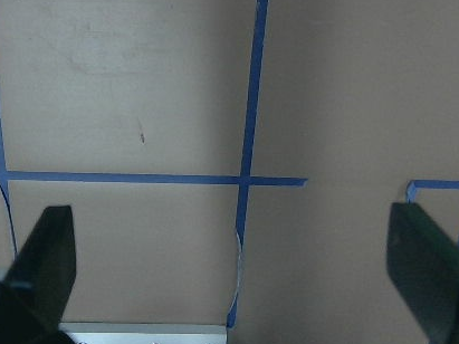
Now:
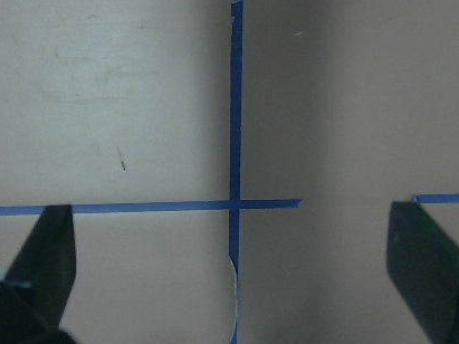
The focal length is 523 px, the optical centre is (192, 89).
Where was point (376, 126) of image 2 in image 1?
[382, 114]
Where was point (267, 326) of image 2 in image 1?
[265, 298]
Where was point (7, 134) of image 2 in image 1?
[33, 102]
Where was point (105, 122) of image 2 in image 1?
[129, 95]
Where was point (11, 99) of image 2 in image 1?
[41, 69]
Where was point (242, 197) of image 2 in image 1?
[252, 173]
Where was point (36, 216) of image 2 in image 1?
[54, 182]
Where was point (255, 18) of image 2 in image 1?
[279, 5]
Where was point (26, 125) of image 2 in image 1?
[52, 94]
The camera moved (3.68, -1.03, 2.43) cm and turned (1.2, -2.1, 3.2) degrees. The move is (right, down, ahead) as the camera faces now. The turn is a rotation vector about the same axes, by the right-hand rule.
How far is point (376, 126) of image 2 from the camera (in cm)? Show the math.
Same point in image 1: (382, 114)
Lens distortion: small
Without the rotation = (382, 114) rotated by (-1.2, 2.1, -3.2) degrees = (406, 114)
Parallax in x = 406 − 376 = 30 px
Pixels from centre = 406 − 192 = 214 px
Depth = (focal length × move right − pixels from centre × move ahead) / parallax = (523 × 3.68 − 214 × 2.43) / 30 = (1924.64 − 520.02) / 30 = 1404.62 / 30 = 46.8 cm
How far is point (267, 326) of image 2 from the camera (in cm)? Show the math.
Same point in image 1: (265, 298)
Lens distortion: small
Without the rotation = (265, 298) rotated by (-1.2, 2.1, -3.2) degrees = (297, 307)
Parallax in x = 297 − 267 = 30 px
Pixels from centre = 297 − 192 = 105 px
Depth = (focal length × move right − pixels from centre × move ahead) / parallax = (523 × 3.68 − 105 × 2.43) / 30 = (1924.64 − 255.15) / 30 = 1669.49 / 30 = 55.6 cm
